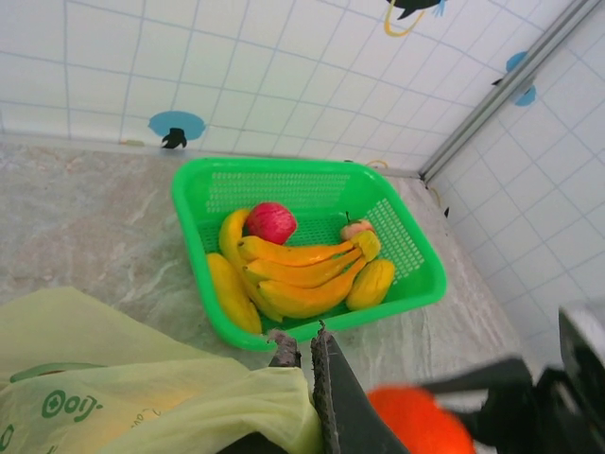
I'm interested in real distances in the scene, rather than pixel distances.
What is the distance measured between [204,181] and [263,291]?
18.2cm

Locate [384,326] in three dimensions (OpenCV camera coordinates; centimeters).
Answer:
(12.9, 15.2, 57.5)

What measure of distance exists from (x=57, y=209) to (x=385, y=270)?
46.0 centimetres

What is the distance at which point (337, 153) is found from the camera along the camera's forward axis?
31.64 inches

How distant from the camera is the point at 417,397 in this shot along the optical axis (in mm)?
200

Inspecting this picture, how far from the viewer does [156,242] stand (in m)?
0.495

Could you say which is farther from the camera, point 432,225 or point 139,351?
point 432,225

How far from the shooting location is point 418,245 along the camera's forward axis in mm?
593

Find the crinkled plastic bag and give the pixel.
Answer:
(143, 397)

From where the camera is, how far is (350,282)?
534 mm

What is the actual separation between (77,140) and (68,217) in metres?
0.155

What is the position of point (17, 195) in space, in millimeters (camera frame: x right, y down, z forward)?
(-350, -41, 451)

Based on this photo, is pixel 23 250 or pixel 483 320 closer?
pixel 23 250

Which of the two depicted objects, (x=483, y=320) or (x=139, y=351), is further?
(x=483, y=320)

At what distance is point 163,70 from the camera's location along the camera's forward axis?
1.720 feet

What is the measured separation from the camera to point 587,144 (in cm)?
67.4

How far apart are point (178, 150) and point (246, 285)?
30.7 cm

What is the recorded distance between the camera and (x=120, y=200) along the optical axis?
1.674 ft

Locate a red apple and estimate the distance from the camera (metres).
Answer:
[271, 223], 0.513 metres
